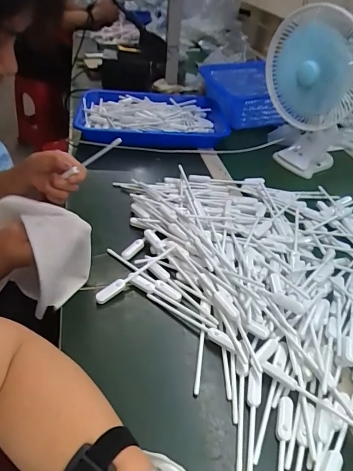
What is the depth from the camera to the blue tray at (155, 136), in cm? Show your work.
Edges: (73, 117), (230, 127)
True size across the view ≈ 41.3 cm
Apparent size = √((230 - 73)² + (127 - 117)²) = 157 px
Focal length ≈ 360 px
Depth = focal length · true size / apparent size = 360 · 41.3 / 157 = 94.7 cm
